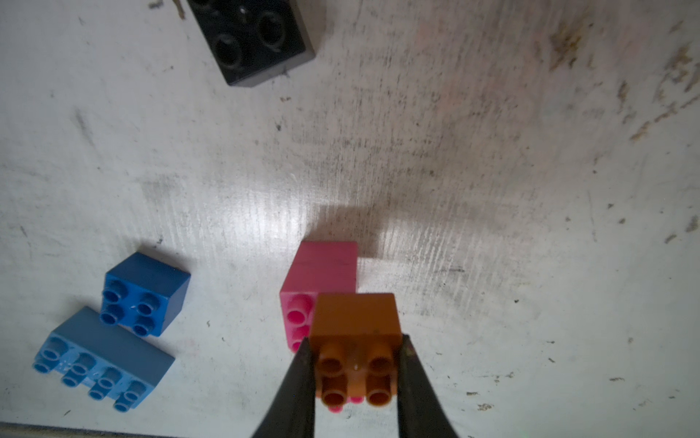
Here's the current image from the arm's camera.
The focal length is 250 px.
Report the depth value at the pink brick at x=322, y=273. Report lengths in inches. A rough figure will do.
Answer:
It's about 5 inches away.
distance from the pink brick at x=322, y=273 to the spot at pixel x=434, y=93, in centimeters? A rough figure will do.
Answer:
About 9 centimeters, straight-line.
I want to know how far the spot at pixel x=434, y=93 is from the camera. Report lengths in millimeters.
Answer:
Roughly 109 millimeters from the viewpoint.
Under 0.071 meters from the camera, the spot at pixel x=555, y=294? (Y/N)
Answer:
N
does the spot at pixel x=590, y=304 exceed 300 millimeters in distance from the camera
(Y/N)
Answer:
N
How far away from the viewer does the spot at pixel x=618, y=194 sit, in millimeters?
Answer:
Estimated at 126 millimeters.
